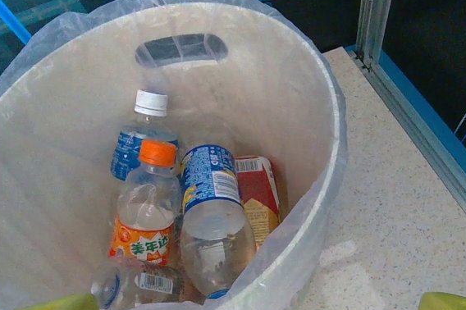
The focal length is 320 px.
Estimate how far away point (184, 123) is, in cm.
36.8
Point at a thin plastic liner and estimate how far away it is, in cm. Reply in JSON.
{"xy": [239, 72], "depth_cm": 30.3}
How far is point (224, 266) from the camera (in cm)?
25.2
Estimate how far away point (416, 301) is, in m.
0.397
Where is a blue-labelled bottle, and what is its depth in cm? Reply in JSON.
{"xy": [217, 238], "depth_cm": 26.2}
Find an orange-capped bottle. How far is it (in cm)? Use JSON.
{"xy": [148, 207], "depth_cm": 27.5}
